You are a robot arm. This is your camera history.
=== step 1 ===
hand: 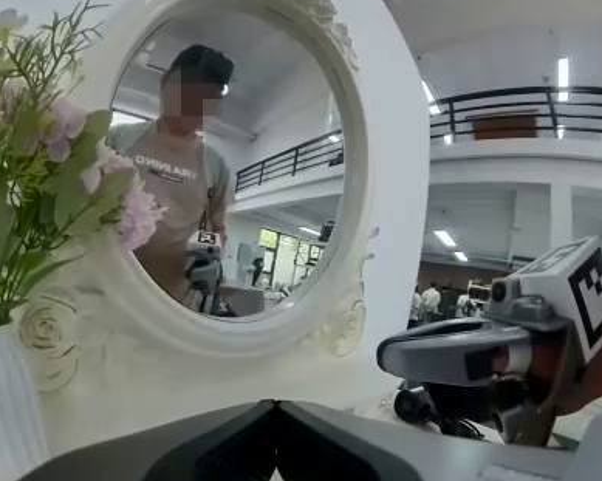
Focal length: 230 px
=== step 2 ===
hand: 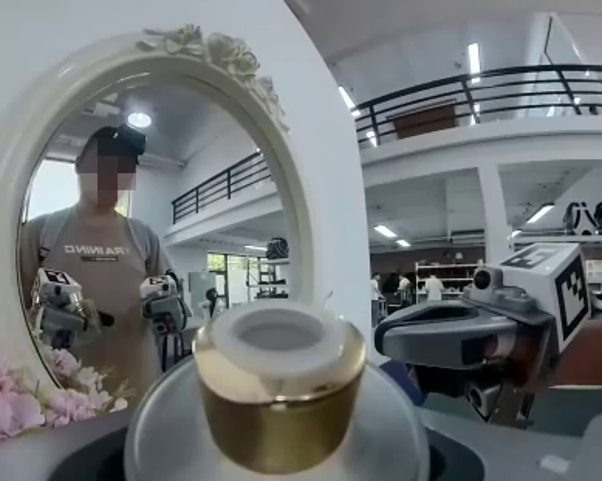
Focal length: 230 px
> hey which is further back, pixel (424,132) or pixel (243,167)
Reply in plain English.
Pixel (243,167) is farther.
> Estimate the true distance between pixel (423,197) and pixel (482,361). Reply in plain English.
~386.6 cm
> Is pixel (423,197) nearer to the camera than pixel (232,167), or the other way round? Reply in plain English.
Pixel (423,197) sits closer.
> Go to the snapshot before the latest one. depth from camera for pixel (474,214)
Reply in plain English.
Approximately 352.4 cm.
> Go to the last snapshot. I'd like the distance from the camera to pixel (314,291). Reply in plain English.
About 46.9 cm.
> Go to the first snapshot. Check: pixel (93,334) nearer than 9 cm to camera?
No.
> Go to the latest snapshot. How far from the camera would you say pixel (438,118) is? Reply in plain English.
Around 271.4 cm.
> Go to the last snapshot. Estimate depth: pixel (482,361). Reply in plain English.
Depth: 13.1 cm.
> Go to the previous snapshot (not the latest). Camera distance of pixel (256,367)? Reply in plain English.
The camera is 32.7 cm from pixel (256,367).
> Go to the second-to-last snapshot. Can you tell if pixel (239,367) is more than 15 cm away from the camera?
Yes.
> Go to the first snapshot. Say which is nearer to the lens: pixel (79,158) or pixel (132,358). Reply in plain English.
Pixel (79,158) sits closer.
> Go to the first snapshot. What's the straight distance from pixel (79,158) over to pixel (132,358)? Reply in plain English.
Approximately 21.9 cm.
